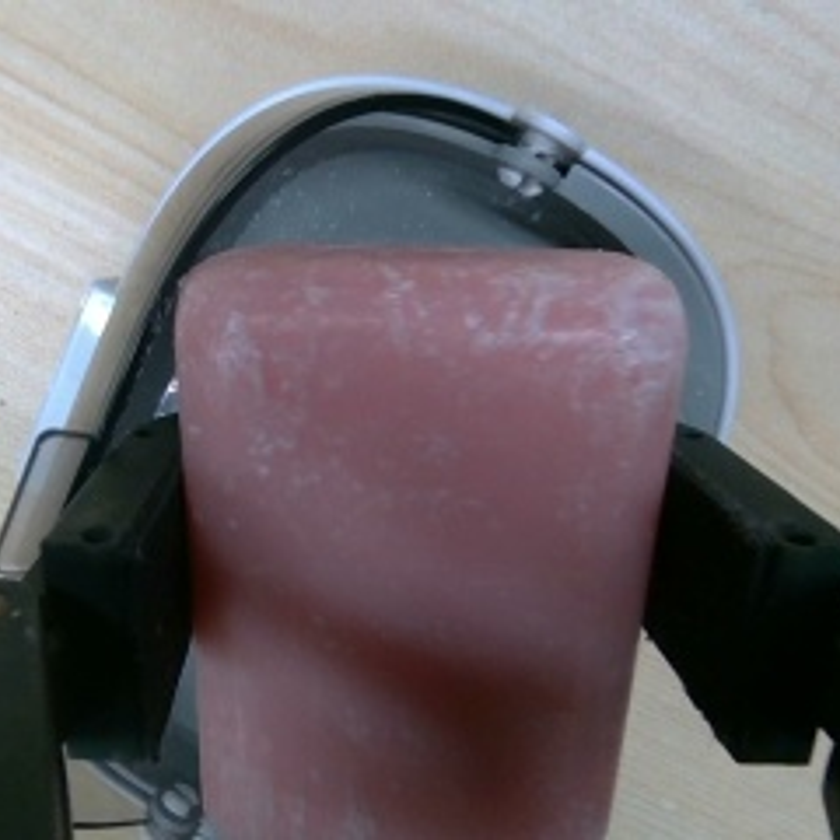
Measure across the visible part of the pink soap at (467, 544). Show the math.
True span ≈ 4.8 cm
Edges: (194, 544), (652, 544)
Span in the image = 652 − 194 = 458 px
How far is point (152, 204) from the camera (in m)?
0.146
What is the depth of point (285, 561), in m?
0.078
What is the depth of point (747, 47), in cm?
13.7
